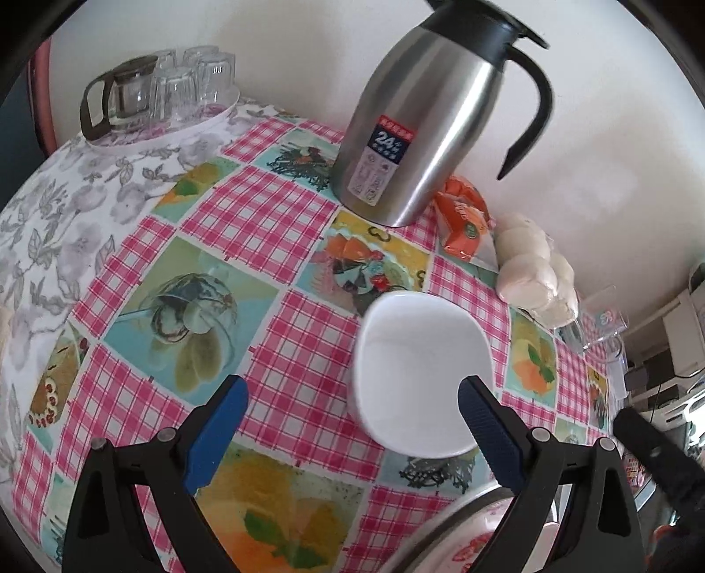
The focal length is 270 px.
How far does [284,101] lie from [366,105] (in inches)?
9.94

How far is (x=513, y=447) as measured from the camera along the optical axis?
0.062 m

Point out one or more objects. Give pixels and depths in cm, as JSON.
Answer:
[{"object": "tray", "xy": [154, 137], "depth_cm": 23.6}, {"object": "squarish white bowl", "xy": [421, 375], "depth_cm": 22.6}, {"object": "checked tablecloth", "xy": [247, 229], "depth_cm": 23.3}]

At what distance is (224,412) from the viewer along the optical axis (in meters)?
0.084

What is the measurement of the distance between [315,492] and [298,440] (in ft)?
0.136

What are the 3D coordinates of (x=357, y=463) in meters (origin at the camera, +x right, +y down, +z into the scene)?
(0.004, 0.120, 0.178)

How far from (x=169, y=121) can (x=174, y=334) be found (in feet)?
1.003

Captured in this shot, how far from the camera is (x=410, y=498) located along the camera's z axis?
17.5 centimetres

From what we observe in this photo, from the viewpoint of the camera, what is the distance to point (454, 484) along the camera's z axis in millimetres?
191

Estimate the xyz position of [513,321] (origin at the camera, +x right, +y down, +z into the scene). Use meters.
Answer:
(0.207, 0.024, 0.301)

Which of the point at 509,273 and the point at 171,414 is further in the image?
the point at 509,273

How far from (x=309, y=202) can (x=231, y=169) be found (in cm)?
10.2

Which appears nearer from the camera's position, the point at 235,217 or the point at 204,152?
the point at 235,217

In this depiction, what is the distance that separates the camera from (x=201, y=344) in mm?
179

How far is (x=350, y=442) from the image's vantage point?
0.185 meters

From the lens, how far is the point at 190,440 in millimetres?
62

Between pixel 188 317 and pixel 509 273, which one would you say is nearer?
pixel 188 317

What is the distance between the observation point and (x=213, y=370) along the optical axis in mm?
174
